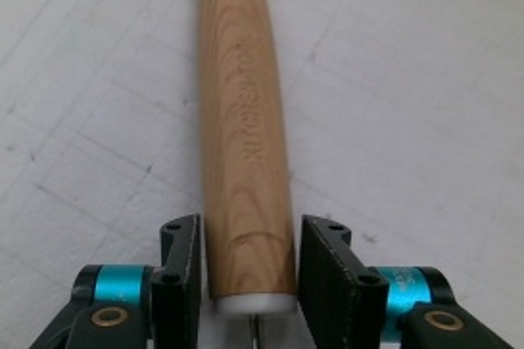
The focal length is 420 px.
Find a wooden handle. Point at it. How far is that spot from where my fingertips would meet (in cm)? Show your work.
Where the fingertips would meet: pixel (246, 257), depth ≈ 11.4 cm
Wooden handle: pixel (246, 181), depth ≈ 8.9 cm
Forward = object depth - fingertip depth = 8.9 - 11.4 = -2.5 cm
Right of the fingertips ≈ -0.2 cm
Down from the fingertips ≈ -1.8 cm
Straight-line distance = sqrt(forward^2 + right^2 + down^2) = sqrt((-2.5)^2 + (-0.2)^2 + (-1.8)^2) = 3.1 cm
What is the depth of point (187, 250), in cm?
7.8
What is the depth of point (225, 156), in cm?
9.1
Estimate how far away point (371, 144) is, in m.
0.13
